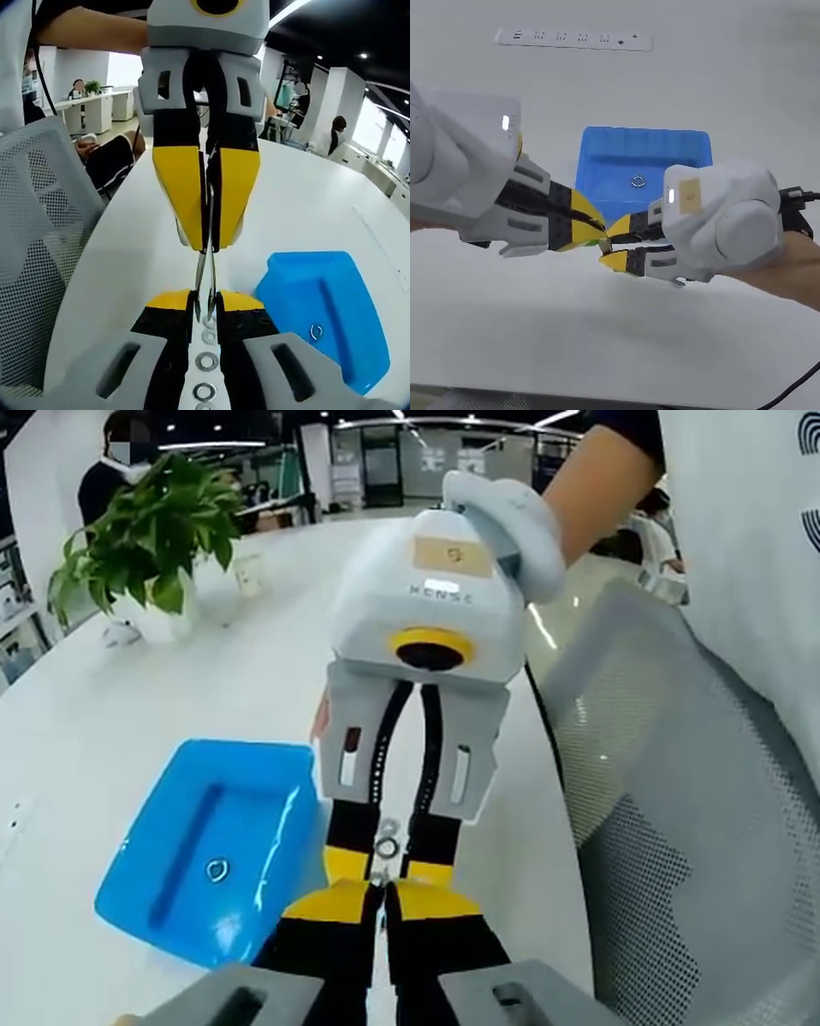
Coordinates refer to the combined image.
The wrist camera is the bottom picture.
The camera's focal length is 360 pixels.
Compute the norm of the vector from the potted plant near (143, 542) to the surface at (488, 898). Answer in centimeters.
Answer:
That's roughly 58.1 centimeters.
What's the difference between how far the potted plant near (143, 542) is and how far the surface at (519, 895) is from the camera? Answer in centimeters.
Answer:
14.2 centimeters behind.
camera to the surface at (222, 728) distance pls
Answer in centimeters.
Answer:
Around 34.8 centimeters.
